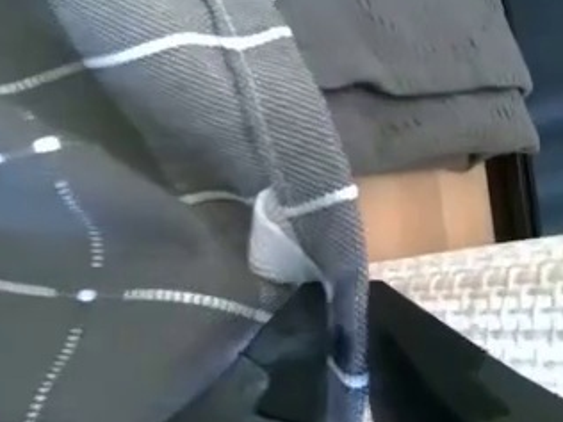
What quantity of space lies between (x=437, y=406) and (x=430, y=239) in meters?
0.233

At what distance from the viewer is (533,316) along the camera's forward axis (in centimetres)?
12.1

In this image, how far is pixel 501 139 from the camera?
28.6cm

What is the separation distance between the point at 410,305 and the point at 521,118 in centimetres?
23.9

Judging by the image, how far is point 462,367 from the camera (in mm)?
71

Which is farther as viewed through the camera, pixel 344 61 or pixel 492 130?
pixel 492 130

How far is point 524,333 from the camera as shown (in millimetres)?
122

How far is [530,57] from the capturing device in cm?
130.0

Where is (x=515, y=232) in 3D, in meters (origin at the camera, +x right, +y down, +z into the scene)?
(0.138, 0.013, 0.339)

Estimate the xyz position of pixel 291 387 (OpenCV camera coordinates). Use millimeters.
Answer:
(1, 20, 66)

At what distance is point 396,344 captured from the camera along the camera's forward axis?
0.263ft

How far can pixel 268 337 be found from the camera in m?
0.079

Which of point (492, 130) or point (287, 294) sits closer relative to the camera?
point (287, 294)

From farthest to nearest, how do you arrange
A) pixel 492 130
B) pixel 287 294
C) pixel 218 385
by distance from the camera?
pixel 492 130
pixel 287 294
pixel 218 385

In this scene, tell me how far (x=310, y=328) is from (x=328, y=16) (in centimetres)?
16.2

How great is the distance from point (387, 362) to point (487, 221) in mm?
273

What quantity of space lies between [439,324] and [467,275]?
68 millimetres

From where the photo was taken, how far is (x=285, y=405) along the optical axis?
62 mm

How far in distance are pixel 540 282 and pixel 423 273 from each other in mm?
42

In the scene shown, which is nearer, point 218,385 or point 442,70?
point 218,385

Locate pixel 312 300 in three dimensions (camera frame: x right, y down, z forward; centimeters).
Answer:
(0.5, 1.5, 9.4)

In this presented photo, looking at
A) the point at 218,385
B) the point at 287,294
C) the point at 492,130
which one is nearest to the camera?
the point at 218,385

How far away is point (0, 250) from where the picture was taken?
134mm
